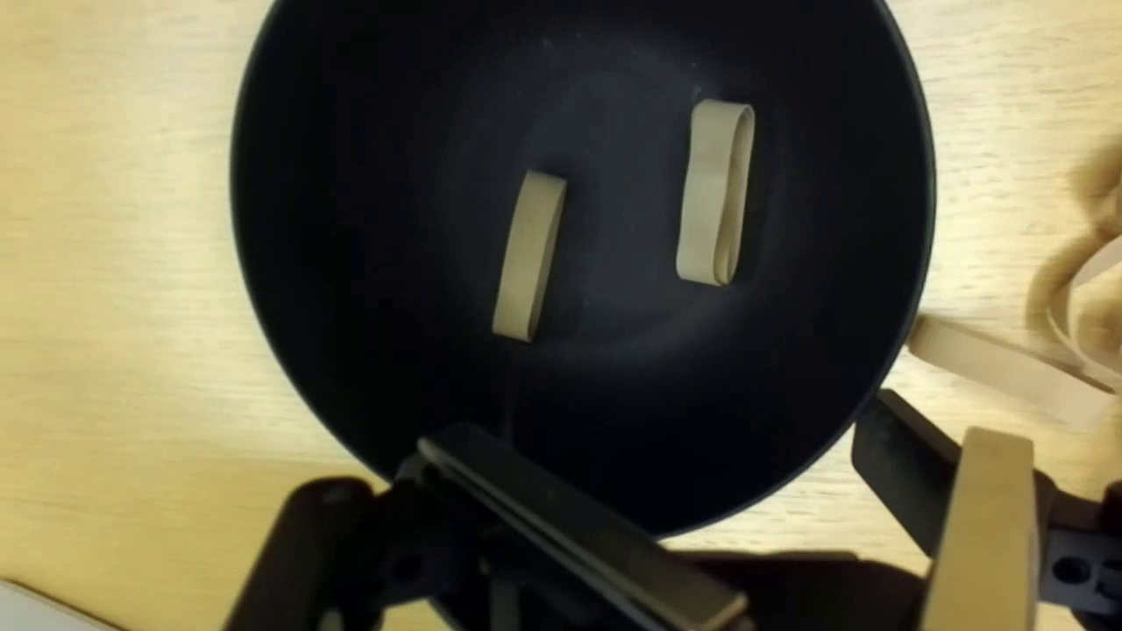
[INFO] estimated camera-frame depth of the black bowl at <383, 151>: 20 centimeters
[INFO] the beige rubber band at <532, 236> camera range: 21 centimeters
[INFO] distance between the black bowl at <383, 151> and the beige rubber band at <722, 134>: 10 centimeters
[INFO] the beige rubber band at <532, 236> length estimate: 5 centimeters
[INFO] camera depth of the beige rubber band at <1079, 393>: 19 centimeters
